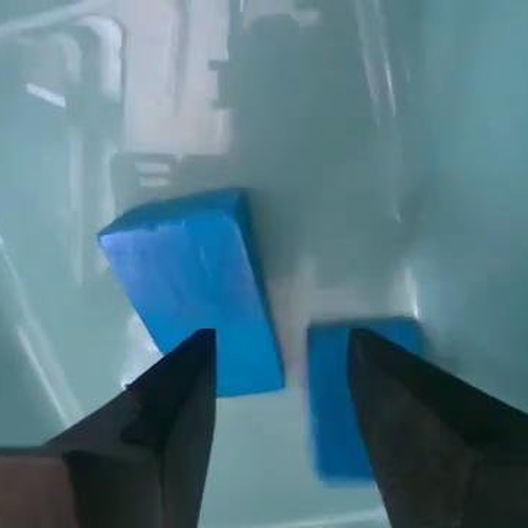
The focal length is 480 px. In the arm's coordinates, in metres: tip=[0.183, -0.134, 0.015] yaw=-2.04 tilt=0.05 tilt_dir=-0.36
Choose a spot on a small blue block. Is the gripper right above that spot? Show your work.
Small blue block: at (178, 247)
Going straight down, the gripper lands at: (273, 331)
Offset right in the image: about -0.023 m
Offset up in the image: about 0.023 m
Image right, in the arm's axes = (cos(yaw), sin(yaw)) = (cos(-2.04), sin(-2.04)) = (-0.452, -0.892)
Image up, in the arm's axes = (-sin(yaw), cos(yaw)) = (0.892, -0.452)
Move = offset right * image right + offset up * image up = -0.023 * (-0.452, -0.892) + 0.023 * (0.892, -0.452) = (0.031, 0.010) m
Goal = tip + move = (0.183, -0.134) + (0.031, 0.010) = (0.214, -0.124) m
Length of the move = sqrt(0.031^2 + 0.010^2) = 0.033 m
Lined up (within 0.02 m)? 0.033 >= 0.02, so no
